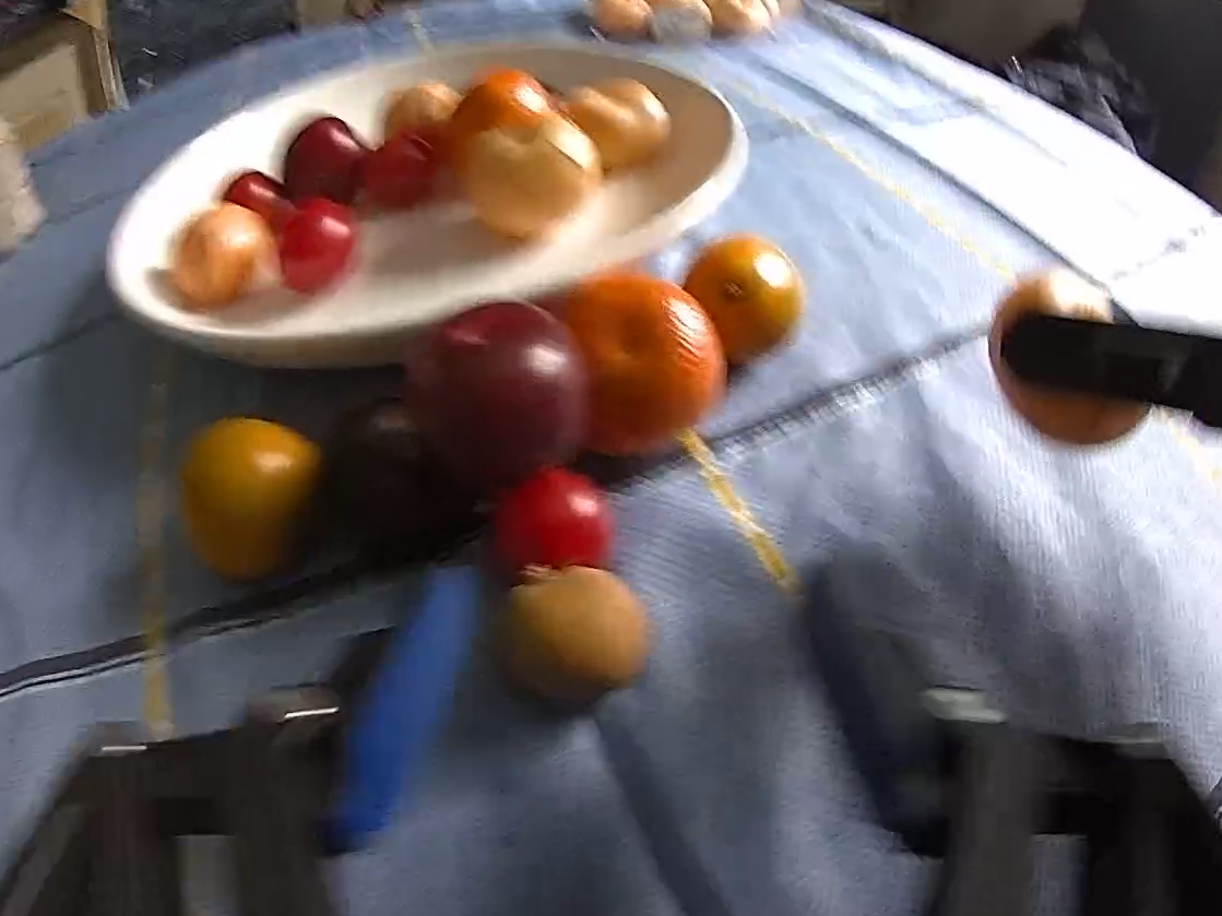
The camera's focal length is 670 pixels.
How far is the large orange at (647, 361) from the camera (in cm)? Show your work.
Physical size: about 4.3 cm
Edge pixels: (631, 271), (663, 445)
Size in pixels = sqrt((663 - 631)^2 + (445 - 271)^2) = 177 px
Distance = focal length * physical size / size in pixels = 670 * 4.3 / 177 = 16.3 cm
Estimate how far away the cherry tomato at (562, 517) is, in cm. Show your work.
Physical size: about 2.5 cm
Edge pixels: (493, 525), (611, 513)
Size in pixels = sqrt((611 - 493)^2 + (525 - 513)^2) = 119 px
Distance = focal length * physical size / size in pixels = 670 * 2.5 / 119 = 14.1 cm
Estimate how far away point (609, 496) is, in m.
0.168
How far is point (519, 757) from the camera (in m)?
0.122
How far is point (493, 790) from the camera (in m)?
0.116
